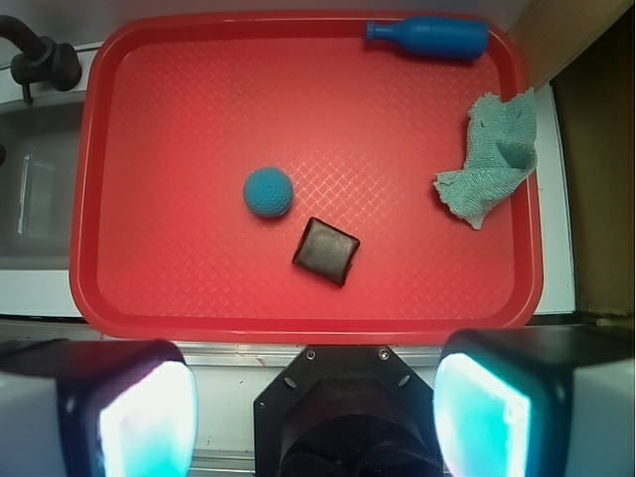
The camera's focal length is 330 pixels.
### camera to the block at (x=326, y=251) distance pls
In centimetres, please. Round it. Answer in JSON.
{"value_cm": 27}

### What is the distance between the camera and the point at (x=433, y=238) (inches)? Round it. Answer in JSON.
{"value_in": 11}

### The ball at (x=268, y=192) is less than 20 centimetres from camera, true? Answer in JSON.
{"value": false}

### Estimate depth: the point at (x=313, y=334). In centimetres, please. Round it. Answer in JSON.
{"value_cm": 27}

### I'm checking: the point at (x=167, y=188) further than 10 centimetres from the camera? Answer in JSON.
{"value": true}

